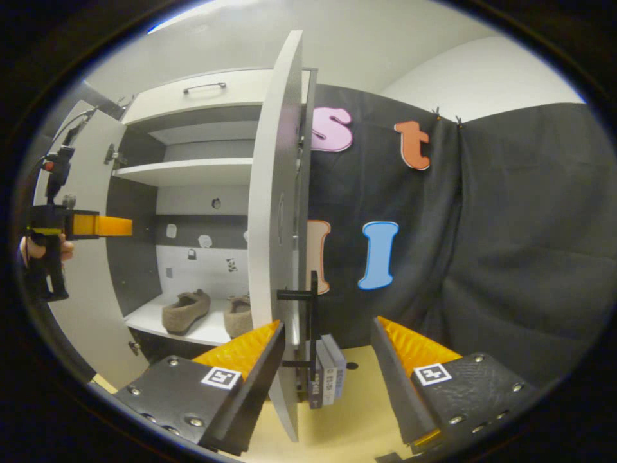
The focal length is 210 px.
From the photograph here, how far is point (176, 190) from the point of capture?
599 millimetres

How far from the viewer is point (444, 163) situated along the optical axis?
0.751 m

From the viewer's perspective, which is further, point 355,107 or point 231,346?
point 355,107

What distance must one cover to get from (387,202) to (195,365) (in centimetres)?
79.1

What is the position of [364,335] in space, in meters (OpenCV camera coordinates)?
(0.250, 0.545, 0.818)

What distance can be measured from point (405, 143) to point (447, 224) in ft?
1.431

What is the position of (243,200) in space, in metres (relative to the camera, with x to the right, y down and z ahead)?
(-0.210, -0.112, 0.645)

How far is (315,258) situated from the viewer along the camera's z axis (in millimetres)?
736

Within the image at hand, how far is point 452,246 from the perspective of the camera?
0.771m

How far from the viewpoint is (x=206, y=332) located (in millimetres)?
427

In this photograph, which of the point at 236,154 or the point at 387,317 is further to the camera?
the point at 387,317

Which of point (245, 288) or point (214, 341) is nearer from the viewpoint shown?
point (214, 341)

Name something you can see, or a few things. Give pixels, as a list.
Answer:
- yellow floor (356, 418)

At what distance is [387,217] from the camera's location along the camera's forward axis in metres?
0.748

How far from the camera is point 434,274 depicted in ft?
2.578

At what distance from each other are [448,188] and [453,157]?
208mm

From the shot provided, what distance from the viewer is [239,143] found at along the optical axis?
61.8cm

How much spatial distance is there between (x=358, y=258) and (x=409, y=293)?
0.312 metres
